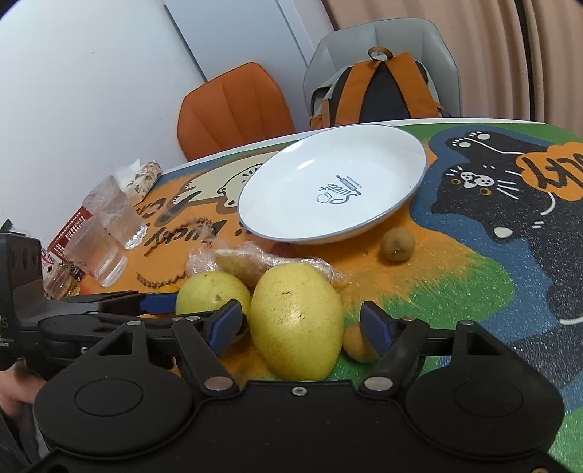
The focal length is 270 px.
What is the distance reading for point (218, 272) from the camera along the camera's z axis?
0.639ft

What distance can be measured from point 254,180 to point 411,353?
28.9 centimetres

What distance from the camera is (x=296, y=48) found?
851mm

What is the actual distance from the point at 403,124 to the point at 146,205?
56.7cm

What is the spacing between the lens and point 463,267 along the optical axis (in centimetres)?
18.2

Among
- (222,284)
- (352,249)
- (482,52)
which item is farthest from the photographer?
(482,52)

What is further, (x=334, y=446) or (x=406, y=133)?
(x=406, y=133)

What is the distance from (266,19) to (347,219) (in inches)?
38.94

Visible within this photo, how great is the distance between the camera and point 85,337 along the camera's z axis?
0.318 ft

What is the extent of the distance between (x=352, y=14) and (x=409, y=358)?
1.507 m

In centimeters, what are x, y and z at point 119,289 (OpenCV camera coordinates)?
(-28.3, 7.8, 35.2)

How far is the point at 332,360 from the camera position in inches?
5.77

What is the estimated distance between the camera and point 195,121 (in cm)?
100.2

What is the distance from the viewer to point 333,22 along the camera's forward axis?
1055 mm

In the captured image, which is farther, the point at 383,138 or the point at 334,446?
the point at 383,138

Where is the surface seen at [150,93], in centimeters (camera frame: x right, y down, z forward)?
(-60.4, -59.1, 85.8)

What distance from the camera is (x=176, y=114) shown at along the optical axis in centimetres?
98.5

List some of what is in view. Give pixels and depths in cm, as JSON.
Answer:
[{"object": "yellower mango", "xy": [297, 320], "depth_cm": 14.4}, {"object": "small longan", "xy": [355, 344], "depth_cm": 15.3}]
